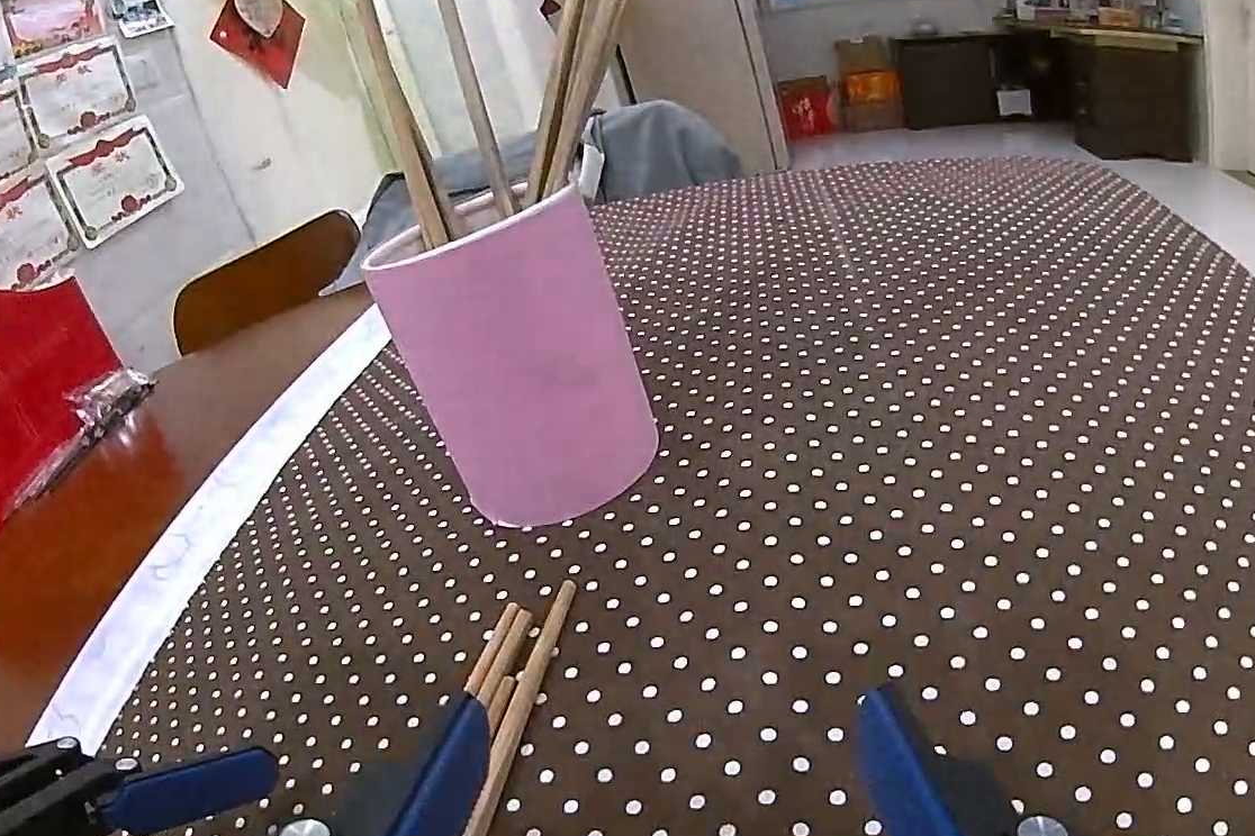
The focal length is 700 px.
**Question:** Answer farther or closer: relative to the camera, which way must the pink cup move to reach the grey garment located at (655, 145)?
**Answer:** farther

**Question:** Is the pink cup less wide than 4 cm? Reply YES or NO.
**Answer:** NO

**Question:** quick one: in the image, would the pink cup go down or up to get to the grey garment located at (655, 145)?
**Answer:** up

